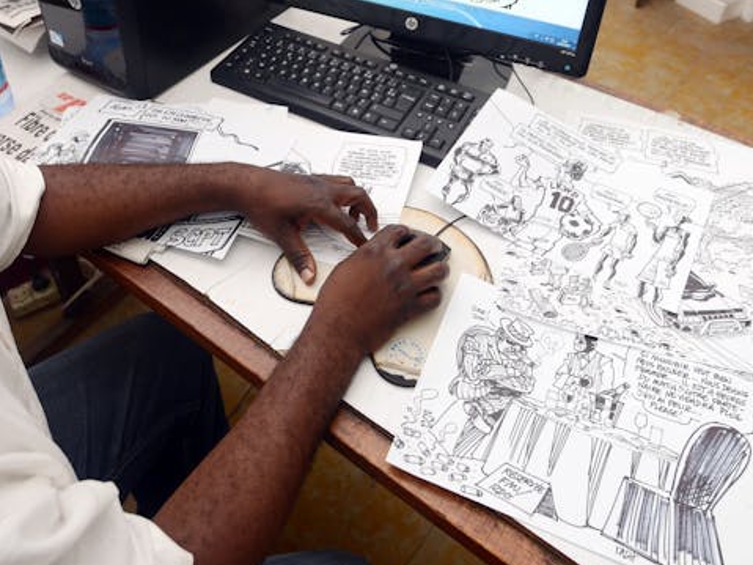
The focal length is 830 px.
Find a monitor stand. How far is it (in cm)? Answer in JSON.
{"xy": [429, 59], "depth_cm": 110.2}
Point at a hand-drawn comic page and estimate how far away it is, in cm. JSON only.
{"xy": [573, 219], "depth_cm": 88.8}
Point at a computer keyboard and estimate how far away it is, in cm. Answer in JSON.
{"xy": [351, 90], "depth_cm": 102.0}
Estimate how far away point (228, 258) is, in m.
0.846
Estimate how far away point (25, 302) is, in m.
1.506
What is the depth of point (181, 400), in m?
1.014
